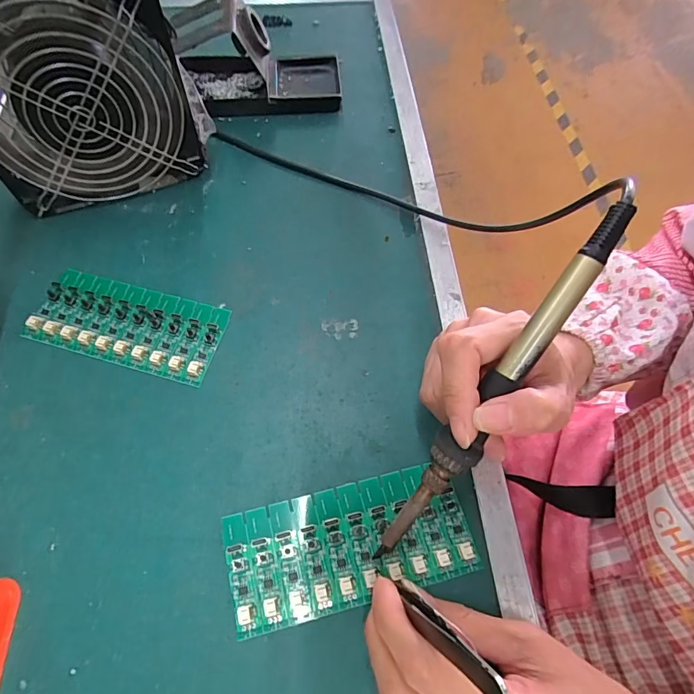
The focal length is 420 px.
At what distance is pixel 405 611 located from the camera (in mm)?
183

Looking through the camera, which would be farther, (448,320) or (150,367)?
(448,320)

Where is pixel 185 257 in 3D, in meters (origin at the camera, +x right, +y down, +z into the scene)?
(-0.129, -0.070, 0.329)

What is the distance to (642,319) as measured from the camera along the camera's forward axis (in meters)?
0.298

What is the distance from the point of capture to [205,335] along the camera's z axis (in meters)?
0.296

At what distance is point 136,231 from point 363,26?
371 mm

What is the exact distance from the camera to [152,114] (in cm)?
30.7

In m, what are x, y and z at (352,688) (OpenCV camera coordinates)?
(0.002, 0.171, 0.206)

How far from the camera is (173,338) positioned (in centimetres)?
29.5

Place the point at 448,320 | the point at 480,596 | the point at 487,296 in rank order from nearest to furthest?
the point at 480,596, the point at 448,320, the point at 487,296

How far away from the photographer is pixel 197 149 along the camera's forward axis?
350mm

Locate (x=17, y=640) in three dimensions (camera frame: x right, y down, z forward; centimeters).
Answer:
(-17.7, 15.8, 20.9)

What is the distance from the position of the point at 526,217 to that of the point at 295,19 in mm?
1261

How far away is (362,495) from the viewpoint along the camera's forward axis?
254 mm

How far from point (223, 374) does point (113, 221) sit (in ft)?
0.570

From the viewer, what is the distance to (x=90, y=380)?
27.8 cm

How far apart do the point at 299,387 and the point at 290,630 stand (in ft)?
0.461

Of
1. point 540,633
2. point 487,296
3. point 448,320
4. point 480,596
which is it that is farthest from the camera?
point 487,296

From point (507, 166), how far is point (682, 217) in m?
1.359

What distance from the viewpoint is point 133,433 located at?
0.262 metres

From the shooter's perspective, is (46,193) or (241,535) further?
(46,193)
